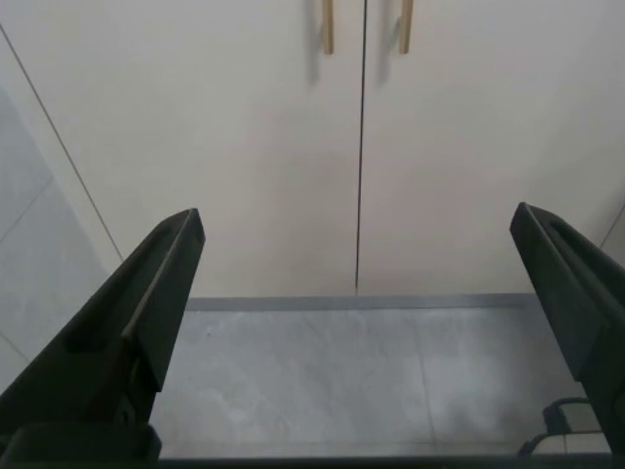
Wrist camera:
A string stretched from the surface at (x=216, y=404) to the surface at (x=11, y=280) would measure 372mm.
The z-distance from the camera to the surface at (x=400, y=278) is 734mm.
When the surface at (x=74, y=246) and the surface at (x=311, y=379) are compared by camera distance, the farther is the surface at (x=311, y=379).
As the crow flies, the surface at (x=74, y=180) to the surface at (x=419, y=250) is 520mm.
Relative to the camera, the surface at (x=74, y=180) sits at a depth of 588mm.
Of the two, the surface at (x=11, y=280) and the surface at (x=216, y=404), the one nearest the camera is the surface at (x=11, y=280).
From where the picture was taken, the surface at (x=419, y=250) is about 685mm away.
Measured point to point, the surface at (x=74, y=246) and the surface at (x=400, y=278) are 524mm apart.
